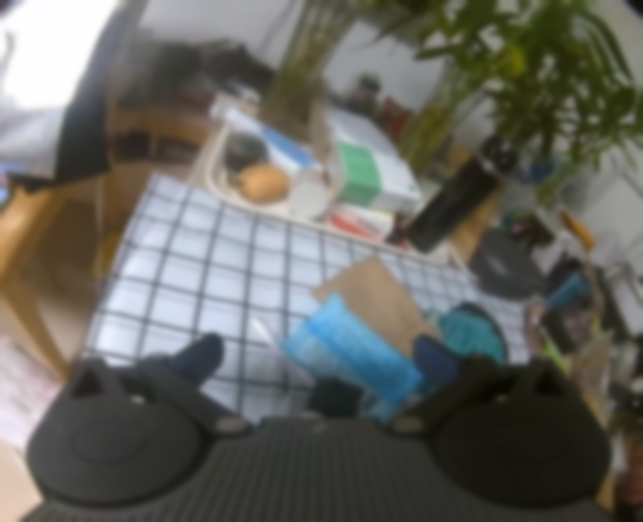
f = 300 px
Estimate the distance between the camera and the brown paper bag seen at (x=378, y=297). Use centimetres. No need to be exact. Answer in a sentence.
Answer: Its depth is about 33 centimetres.
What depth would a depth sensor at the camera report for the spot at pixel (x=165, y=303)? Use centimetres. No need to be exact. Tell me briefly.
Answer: About 26 centimetres.
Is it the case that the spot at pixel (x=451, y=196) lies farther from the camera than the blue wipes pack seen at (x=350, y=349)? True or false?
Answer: True
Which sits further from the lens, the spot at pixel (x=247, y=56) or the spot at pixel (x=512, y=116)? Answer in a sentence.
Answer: The more distant is the spot at pixel (x=247, y=56).
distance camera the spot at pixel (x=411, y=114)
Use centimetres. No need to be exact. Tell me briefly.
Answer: Approximately 80 centimetres.
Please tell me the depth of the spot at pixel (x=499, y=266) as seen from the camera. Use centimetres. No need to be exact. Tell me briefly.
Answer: Maybe 48 centimetres.
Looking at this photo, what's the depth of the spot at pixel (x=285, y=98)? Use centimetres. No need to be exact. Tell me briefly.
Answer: Around 43 centimetres.
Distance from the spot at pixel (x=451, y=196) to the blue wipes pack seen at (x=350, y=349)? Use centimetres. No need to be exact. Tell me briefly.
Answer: Around 30 centimetres.
